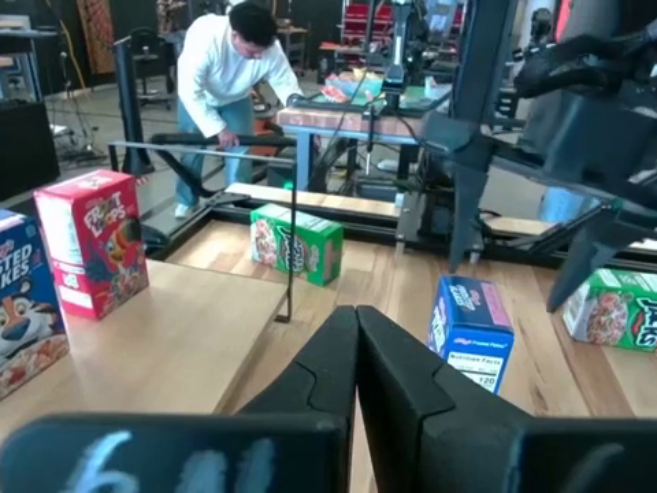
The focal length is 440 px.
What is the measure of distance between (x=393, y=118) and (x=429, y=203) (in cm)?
108.4

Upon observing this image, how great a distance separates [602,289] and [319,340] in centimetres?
46.4

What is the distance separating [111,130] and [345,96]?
3.256m

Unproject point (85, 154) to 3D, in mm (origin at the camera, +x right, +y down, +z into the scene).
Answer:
(-2049, -778, 3677)

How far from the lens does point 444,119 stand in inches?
11.65

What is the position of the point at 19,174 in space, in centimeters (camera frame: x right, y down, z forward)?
(-219.0, -50.9, 307.3)

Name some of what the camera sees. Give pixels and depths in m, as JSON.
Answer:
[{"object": "box", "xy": [468, 329], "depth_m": 0.303}, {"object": "table", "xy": [351, 122], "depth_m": 1.685}]

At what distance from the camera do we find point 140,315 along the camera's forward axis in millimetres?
412

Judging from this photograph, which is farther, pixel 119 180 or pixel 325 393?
pixel 119 180

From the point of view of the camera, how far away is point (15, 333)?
1.017 ft

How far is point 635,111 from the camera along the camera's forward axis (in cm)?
25.7

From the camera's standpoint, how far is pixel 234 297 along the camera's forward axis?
44.9cm

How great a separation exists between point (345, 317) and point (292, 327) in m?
0.394

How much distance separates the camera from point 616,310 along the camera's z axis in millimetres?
457

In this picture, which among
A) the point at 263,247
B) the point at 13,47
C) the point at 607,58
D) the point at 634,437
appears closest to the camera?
the point at 634,437

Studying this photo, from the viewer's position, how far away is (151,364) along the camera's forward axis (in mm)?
356

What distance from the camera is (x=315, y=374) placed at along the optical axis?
6.9cm

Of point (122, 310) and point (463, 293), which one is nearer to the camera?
point (463, 293)
